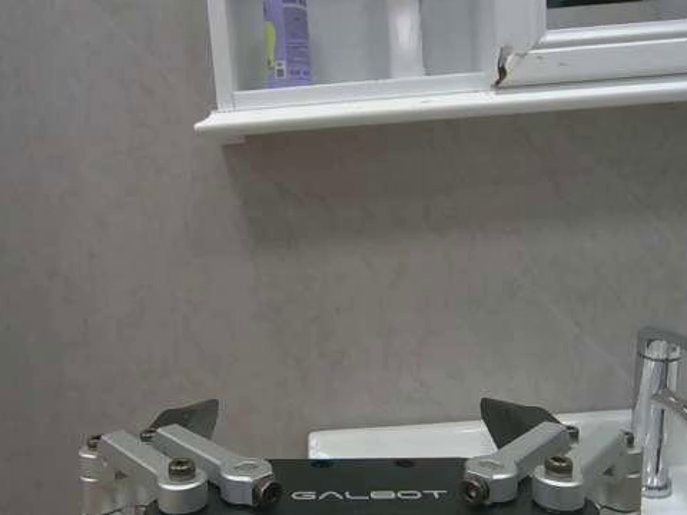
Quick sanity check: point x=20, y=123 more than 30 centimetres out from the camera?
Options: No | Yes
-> Yes
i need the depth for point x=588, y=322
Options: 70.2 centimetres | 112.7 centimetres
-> 70.2 centimetres
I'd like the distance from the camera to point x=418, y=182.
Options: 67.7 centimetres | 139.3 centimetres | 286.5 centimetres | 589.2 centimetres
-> 67.7 centimetres
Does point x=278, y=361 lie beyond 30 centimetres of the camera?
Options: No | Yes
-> Yes
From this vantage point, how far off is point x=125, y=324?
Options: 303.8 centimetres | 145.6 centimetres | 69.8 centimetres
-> 69.8 centimetres
